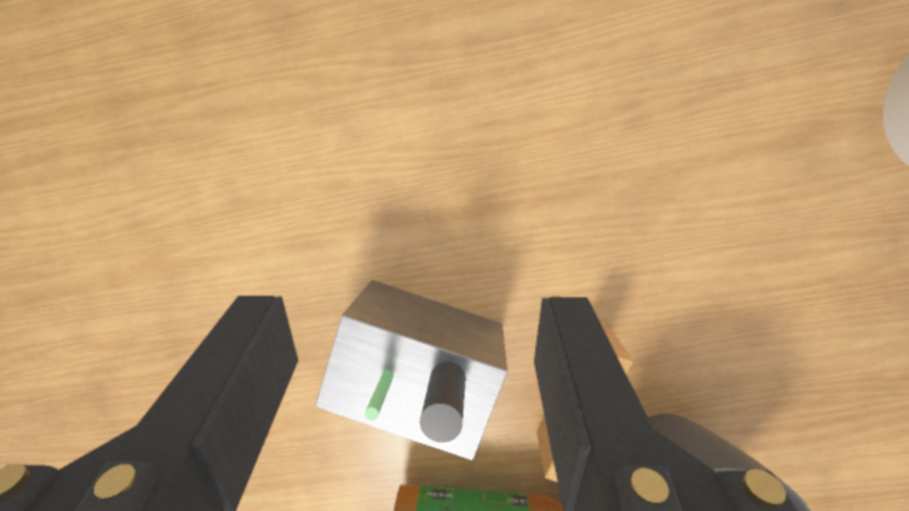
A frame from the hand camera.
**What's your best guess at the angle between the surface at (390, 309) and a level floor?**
90 degrees

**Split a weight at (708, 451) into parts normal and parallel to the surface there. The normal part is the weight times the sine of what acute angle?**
10 degrees

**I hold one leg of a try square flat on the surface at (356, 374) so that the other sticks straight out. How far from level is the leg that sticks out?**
90 degrees

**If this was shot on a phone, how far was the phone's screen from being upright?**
76 degrees

